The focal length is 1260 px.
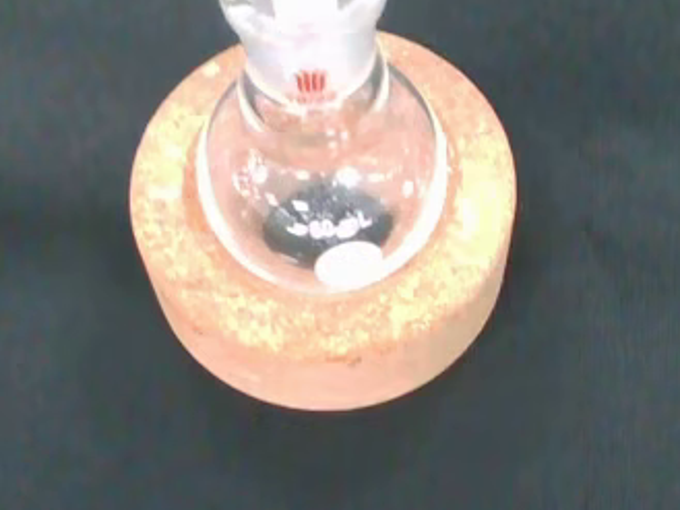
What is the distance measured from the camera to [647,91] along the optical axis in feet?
0.98

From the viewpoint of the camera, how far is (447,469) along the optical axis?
25.8cm

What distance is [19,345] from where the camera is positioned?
0.895ft

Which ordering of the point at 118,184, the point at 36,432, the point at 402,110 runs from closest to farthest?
the point at 402,110 < the point at 36,432 < the point at 118,184

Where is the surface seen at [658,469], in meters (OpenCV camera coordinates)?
(0.065, 0.044, 0.257)

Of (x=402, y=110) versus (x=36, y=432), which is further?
(x=36, y=432)

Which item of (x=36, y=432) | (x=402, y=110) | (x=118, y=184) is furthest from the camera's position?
(x=118, y=184)

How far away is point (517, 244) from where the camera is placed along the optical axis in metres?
0.28

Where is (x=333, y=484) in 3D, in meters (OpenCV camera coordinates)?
(-0.001, 0.047, 0.257)

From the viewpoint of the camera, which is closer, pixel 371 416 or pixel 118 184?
pixel 371 416

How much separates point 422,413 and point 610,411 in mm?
39

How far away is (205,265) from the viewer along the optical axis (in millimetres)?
248

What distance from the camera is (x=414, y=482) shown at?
0.843ft

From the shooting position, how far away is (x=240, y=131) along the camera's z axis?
0.784ft

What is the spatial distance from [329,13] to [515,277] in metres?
0.10

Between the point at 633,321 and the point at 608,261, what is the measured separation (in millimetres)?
15

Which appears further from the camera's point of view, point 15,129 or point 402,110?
point 15,129

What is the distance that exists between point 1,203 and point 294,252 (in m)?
0.08

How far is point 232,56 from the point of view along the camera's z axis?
0.27m

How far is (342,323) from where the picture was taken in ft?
0.80

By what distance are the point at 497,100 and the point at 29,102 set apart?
110 mm

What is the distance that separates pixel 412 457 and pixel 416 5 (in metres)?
0.12

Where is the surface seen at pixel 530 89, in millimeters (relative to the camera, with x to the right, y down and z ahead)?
(44, -39, 300)
